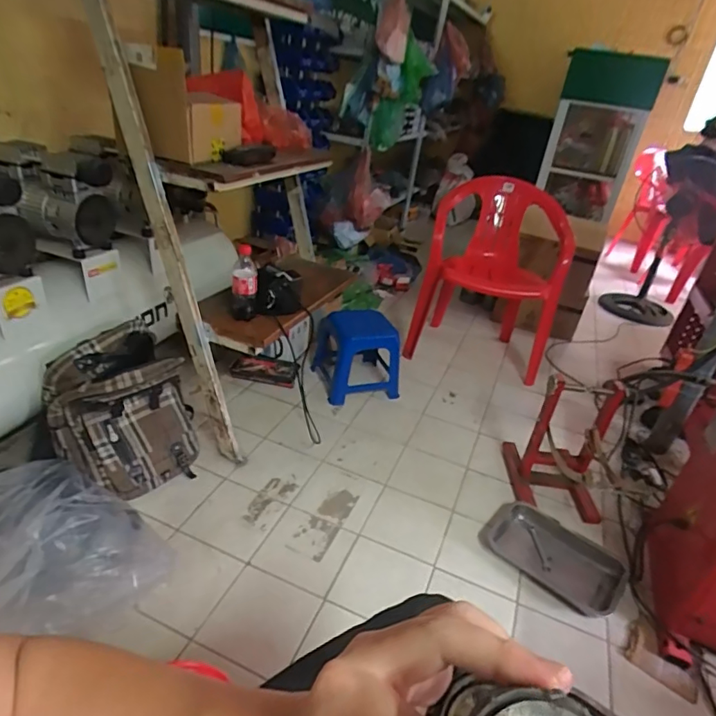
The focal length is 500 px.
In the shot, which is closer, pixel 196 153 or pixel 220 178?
pixel 220 178

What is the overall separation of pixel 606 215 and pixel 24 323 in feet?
7.07

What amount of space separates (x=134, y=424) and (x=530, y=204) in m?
1.63

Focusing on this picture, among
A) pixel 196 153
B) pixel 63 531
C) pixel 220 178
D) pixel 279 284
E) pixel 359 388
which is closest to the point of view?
pixel 63 531

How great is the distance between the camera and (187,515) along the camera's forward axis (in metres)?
1.21

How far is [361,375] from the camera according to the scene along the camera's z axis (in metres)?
1.84

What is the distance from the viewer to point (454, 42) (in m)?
2.46

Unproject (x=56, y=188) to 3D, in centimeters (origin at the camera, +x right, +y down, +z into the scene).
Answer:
(-62.8, -35.3, 103.4)

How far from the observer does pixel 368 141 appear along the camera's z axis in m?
2.17

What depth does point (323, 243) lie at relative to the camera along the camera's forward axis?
2580 millimetres

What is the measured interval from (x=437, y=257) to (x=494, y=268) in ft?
1.31

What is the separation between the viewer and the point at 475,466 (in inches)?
58.45

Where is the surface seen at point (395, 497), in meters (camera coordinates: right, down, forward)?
(0.104, 0.383, 1.366)

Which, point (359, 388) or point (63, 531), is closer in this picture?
point (63, 531)

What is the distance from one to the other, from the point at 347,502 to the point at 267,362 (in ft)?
2.09

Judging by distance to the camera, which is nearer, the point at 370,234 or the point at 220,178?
the point at 220,178

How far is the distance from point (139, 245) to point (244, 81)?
1.642 ft

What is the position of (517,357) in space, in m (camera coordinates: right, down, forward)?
(0.681, -0.001, 2.113)

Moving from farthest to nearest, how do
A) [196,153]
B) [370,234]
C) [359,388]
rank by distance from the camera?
[370,234]
[359,388]
[196,153]

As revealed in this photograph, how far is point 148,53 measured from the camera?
0.81m

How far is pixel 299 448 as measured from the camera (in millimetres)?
1454

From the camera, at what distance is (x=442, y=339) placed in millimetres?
2119

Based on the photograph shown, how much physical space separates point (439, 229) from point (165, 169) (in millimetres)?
990
